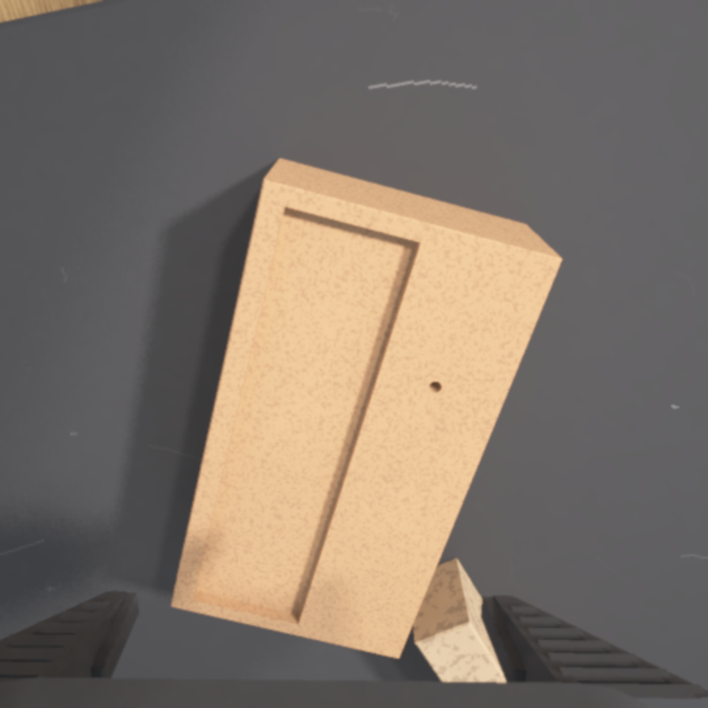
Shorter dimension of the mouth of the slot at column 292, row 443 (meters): 0.04m
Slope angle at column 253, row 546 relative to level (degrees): 0 deg
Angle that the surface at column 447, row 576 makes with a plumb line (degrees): 0 deg
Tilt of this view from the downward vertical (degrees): 23 deg
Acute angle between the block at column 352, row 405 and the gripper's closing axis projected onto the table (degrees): 77 deg
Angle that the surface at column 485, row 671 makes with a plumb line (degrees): 90 deg
